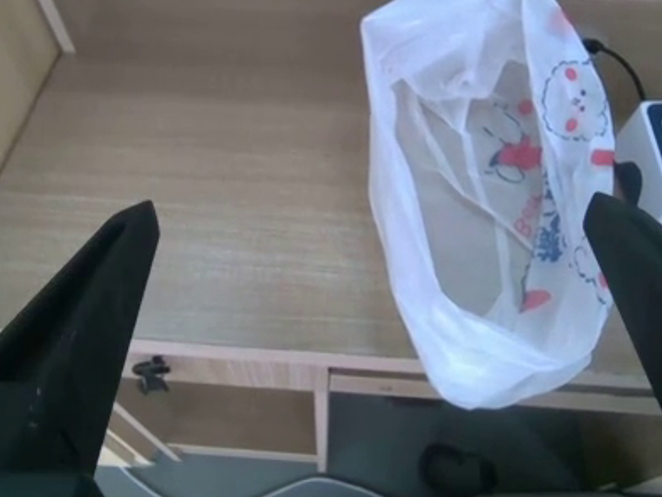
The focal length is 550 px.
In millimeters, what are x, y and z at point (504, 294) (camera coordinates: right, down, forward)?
(135, 37, 453)

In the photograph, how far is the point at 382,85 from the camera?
437 mm

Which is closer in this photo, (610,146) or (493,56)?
(610,146)

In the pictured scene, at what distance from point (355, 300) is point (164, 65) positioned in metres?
0.333

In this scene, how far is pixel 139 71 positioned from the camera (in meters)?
0.581

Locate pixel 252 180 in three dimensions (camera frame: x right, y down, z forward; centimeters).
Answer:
(-7.3, -6.1, 50.9)

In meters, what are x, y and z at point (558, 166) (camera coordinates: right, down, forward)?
(0.187, -0.068, 0.477)

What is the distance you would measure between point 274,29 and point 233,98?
117mm

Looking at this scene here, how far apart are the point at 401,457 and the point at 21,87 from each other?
34.00 inches

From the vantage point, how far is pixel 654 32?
2.109 ft

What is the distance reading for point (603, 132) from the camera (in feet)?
1.455

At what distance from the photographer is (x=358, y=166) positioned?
0.524 metres

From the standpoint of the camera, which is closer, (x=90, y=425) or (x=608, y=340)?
(x=90, y=425)

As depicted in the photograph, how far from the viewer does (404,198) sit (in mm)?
376

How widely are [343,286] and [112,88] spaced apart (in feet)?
1.054

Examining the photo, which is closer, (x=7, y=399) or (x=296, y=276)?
(x=7, y=399)

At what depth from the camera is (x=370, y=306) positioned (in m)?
0.447

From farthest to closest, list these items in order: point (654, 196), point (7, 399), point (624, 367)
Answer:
point (654, 196) → point (624, 367) → point (7, 399)

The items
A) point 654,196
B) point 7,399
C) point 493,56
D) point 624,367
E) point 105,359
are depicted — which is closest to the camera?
point 7,399

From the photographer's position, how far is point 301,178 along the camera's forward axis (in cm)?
51.3

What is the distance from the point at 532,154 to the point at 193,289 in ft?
1.081

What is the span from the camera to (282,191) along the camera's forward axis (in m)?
0.503

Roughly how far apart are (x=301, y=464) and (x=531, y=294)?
28.69 inches
